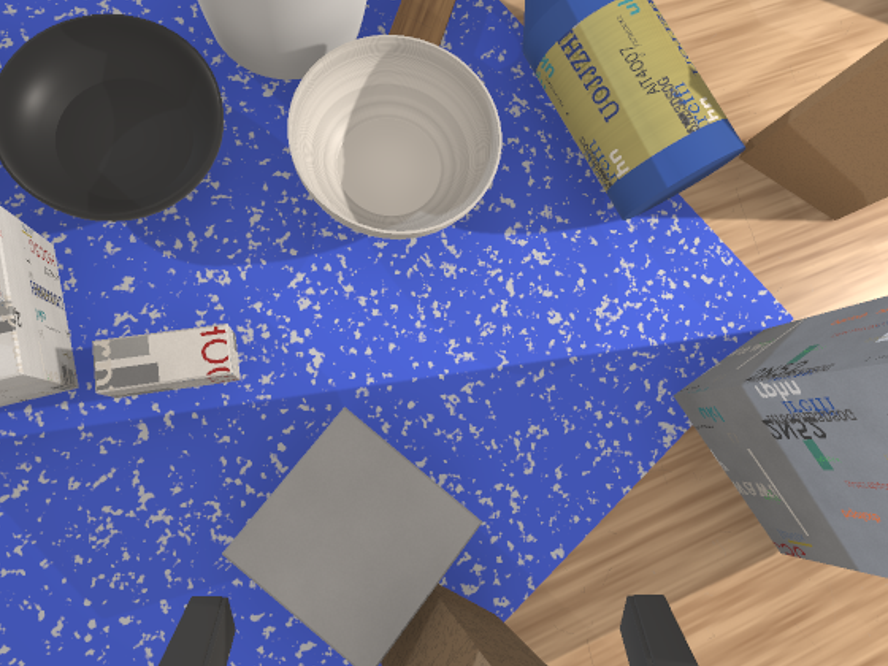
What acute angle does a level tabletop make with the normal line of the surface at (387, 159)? Approx. 90°.
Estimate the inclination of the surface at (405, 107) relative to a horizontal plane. Approx. 44°.
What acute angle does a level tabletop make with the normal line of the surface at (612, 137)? Approx. 27°.
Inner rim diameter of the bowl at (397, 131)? Approx. 3.5 inches.
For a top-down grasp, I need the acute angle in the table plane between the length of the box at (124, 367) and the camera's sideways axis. Approx. 10°.
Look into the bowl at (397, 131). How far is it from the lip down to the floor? Approx. 1.4 inches.
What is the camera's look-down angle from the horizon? Approx. 76°.
